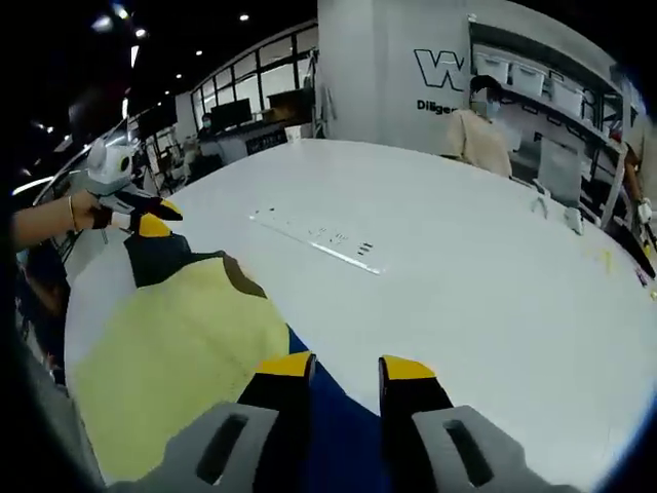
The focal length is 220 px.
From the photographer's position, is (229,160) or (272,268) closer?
(272,268)

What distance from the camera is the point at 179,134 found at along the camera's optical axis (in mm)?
4168

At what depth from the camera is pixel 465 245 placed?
287 mm

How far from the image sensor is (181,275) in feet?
0.84

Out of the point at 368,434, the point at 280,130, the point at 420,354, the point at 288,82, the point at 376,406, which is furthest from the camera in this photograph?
the point at 288,82

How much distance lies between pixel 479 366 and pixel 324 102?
8.625 feet

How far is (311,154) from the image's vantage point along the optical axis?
682 millimetres

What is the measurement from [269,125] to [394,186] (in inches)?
82.32

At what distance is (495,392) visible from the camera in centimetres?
13.1

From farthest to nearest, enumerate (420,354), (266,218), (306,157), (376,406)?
(306,157) → (266,218) → (420,354) → (376,406)

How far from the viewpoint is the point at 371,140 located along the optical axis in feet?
7.13

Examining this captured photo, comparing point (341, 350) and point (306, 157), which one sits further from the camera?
point (306, 157)

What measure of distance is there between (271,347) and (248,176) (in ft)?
1.82

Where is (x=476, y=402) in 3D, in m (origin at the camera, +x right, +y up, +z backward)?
(0.120, -0.127, -0.130)

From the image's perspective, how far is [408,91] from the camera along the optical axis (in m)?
1.75

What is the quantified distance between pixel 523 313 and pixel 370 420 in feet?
0.71

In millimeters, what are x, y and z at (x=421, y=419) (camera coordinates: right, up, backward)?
(26, -52, -51)

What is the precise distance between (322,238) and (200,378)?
24.2 centimetres

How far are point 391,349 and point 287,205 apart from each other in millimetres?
318

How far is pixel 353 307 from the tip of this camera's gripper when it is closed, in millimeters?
95

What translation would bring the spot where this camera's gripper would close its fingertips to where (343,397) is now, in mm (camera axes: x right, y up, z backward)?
(-8, -56, -19)

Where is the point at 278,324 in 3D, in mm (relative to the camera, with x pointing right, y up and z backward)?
(-57, -62, -191)

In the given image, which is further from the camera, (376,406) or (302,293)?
(302,293)

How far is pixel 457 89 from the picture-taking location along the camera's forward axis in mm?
1459

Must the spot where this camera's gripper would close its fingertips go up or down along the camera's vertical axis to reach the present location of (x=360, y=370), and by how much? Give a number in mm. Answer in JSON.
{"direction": "down", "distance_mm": 43}

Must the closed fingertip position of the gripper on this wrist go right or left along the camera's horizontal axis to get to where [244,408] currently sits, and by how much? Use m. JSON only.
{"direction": "left", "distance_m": 0.043}

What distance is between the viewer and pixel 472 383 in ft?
0.47
